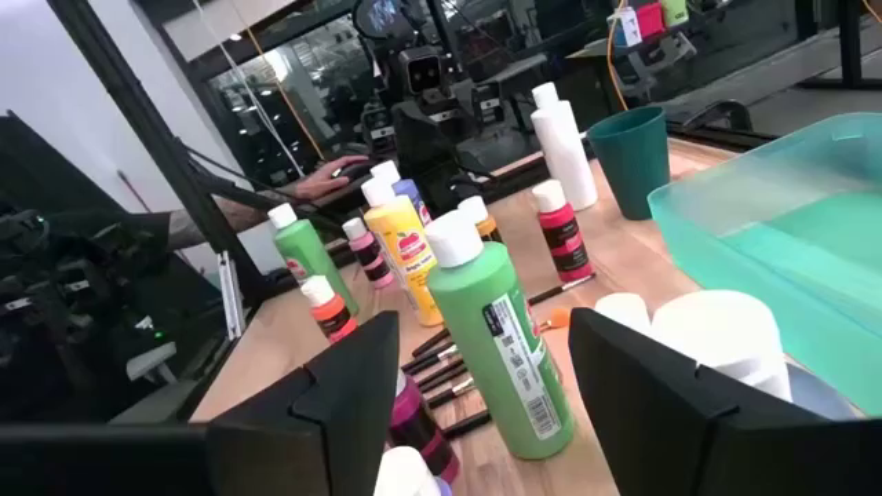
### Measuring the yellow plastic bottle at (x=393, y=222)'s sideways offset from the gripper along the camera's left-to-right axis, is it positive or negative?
Negative

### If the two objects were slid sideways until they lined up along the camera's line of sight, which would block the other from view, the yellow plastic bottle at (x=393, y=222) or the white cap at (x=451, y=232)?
The white cap

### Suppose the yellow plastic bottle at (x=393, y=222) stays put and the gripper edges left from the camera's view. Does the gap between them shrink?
Yes

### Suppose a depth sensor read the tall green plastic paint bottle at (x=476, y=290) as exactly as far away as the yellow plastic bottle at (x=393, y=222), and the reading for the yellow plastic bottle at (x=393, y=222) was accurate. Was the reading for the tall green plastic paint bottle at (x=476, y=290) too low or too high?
Too high

